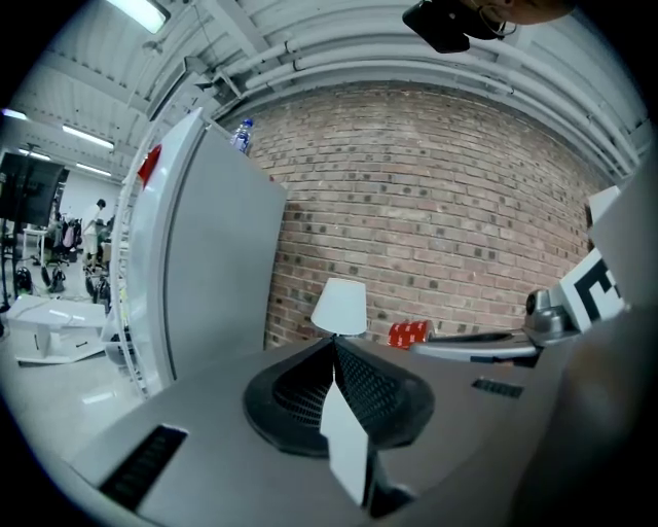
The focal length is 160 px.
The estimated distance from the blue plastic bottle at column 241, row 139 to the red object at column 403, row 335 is 79 centimeters.
